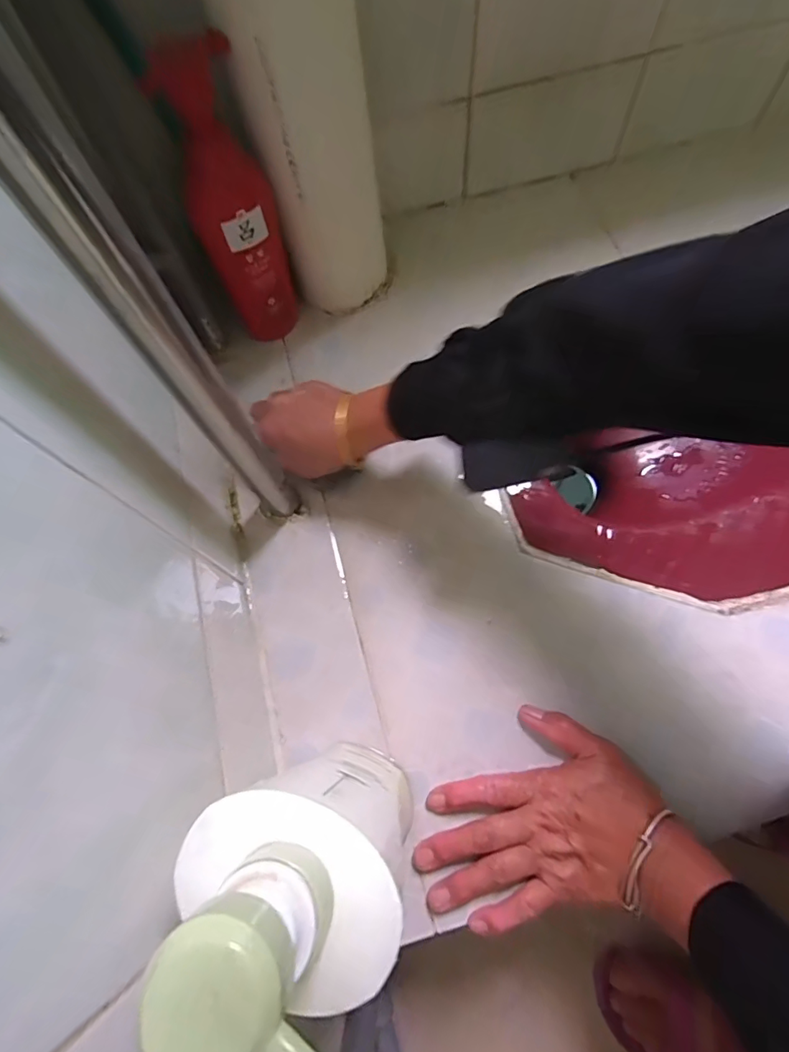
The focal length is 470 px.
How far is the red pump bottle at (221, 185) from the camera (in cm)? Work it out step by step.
Edges: (180, 39), (270, 341)
Physical span ≈ 28.6 cm
Apparent span = √((270 - 180)² + (341 - 39)²) = 315 px
Distance = focal length × physical span / apparent span = 470 × 28.6 / 315 = 42.7 cm
